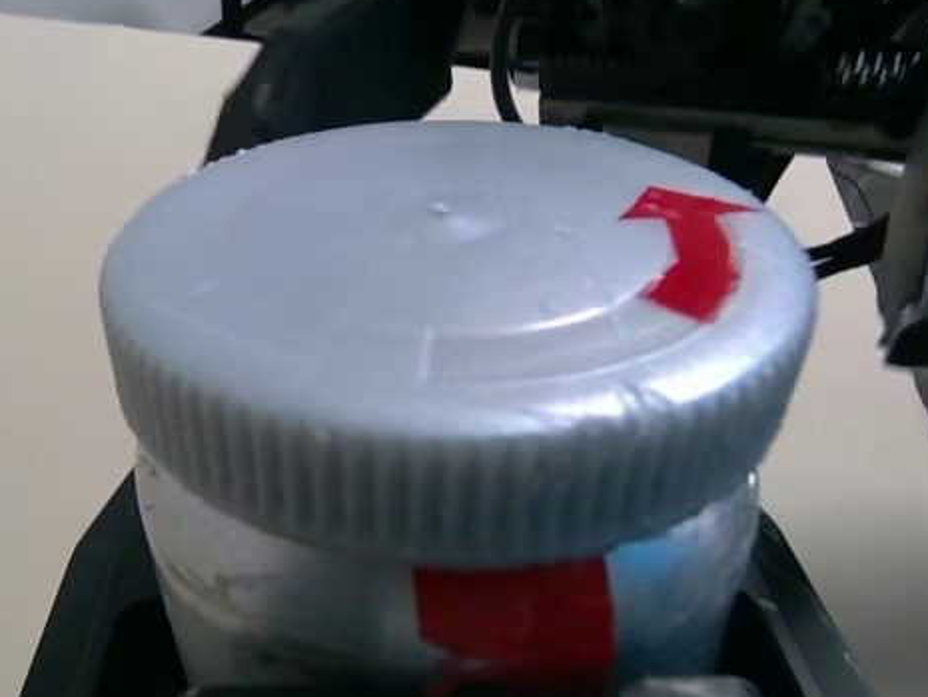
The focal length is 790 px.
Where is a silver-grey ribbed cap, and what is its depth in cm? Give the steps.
Pixel: (434, 342)
Edge pixels: (106, 326), (802, 360)
Apparent span = √((802 − 106)² + (360 − 326)²) = 697 px
Physical span ≈ 5.5 cm
Distance from the camera = focal length × physical span ÷ apparent span = 790 × 5.5 ÷ 697 = 6.2 cm
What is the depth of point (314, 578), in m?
0.06
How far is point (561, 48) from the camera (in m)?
0.15
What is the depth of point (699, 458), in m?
0.06
